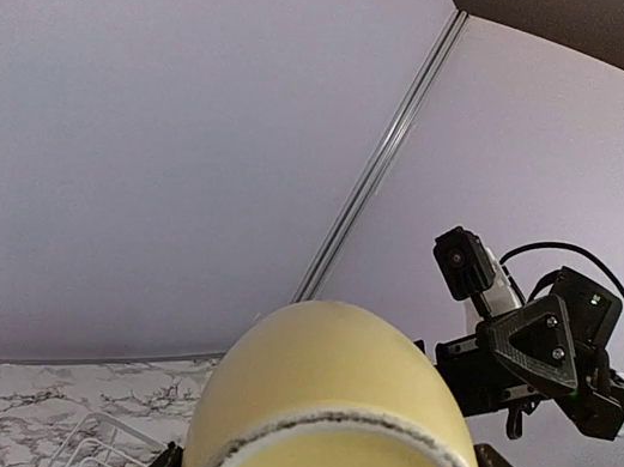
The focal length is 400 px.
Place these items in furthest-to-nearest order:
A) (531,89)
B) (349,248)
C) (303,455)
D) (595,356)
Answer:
1. (349,248)
2. (531,89)
3. (595,356)
4. (303,455)

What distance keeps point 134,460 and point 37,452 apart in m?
0.132

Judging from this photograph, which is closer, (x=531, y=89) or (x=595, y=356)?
(x=595, y=356)

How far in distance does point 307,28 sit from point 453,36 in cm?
42.3

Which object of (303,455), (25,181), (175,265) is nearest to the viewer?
(303,455)

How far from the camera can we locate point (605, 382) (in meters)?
0.276

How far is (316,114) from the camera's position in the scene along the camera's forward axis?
0.713 metres

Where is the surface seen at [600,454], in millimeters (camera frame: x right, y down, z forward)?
(517, 386, 516)

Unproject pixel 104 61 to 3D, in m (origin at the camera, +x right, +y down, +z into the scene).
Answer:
(-0.252, -0.212, 0.421)

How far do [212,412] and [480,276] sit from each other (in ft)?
0.861

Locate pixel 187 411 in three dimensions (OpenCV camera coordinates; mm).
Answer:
(-206, 286, 594)

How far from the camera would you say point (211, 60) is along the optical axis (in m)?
0.522

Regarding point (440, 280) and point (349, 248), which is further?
point (349, 248)

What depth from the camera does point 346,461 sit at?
0.208ft

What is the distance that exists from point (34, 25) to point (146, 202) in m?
0.299

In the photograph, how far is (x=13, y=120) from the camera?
0.371 m

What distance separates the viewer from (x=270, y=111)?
64.1 centimetres

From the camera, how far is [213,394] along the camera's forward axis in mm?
82

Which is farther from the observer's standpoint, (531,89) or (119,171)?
(531,89)

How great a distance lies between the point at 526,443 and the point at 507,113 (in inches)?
25.73

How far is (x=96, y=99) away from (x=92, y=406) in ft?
1.373

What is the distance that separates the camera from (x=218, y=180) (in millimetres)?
633

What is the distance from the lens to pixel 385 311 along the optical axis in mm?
834
